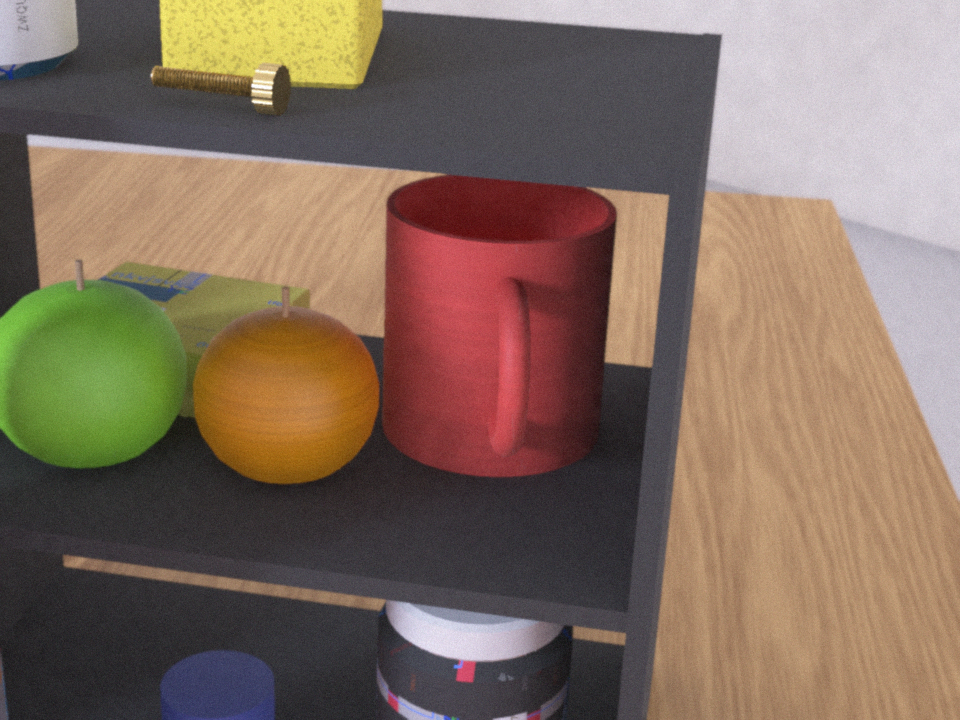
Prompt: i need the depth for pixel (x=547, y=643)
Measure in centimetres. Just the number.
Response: 51

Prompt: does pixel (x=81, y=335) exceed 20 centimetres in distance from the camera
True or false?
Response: True

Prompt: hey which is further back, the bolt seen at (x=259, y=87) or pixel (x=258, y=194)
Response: pixel (x=258, y=194)

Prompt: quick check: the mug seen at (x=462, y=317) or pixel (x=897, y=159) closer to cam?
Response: mug seen at (x=462, y=317)

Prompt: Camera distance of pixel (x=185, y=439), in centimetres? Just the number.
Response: 53

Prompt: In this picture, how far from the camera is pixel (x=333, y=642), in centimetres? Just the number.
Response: 65

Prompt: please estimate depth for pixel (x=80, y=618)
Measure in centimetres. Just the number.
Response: 66

